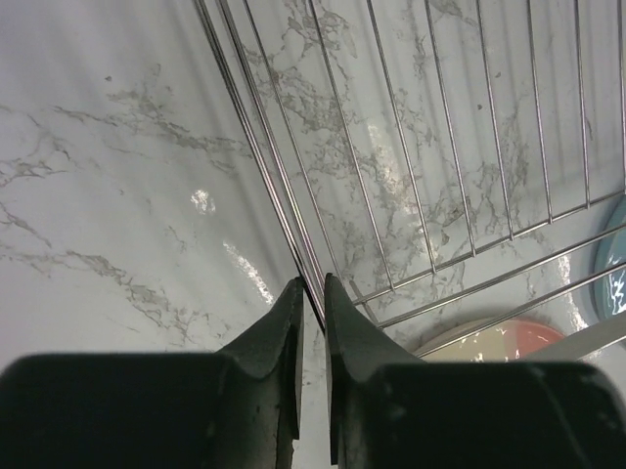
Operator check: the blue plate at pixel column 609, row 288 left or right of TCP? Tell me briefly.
Right, I think.

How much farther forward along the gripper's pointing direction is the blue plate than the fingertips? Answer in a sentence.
The blue plate is 3 inches ahead.

